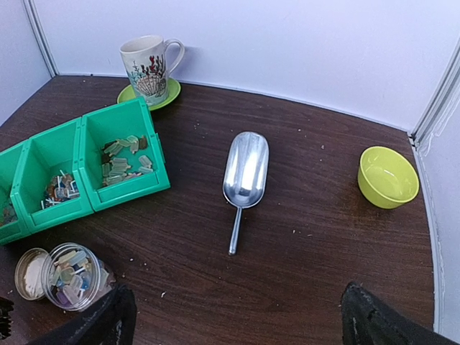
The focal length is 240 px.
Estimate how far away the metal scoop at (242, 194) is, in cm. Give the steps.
Real size: about 17.7 cm
Endpoints: (234, 254), (251, 132)
Apparent size = sqrt((251 - 234)^2 + (254 - 132)^2) = 123 px
Distance = focal length * real size / apparent size = 240 * 17.7 / 123 = 34.5 cm
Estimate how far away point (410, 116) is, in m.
0.47
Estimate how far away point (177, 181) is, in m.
0.39
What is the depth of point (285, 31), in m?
0.43
